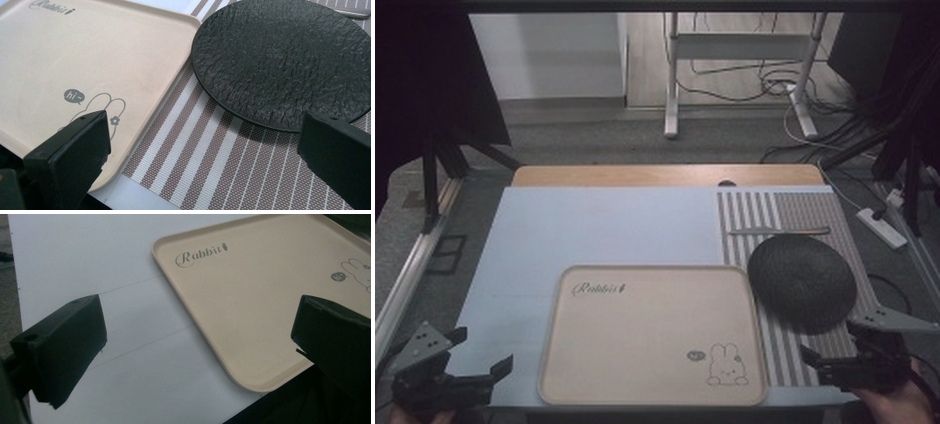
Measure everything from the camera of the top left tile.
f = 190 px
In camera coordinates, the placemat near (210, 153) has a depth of 196 millimeters.
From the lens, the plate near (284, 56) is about 236 millimeters away.
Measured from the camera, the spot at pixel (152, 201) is 179 millimeters away.
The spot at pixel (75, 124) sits 74 millimeters from the camera.
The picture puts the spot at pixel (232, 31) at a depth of 257 millimeters.
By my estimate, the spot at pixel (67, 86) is 253 millimeters from the camera.
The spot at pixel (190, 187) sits 182 millimeters from the camera.
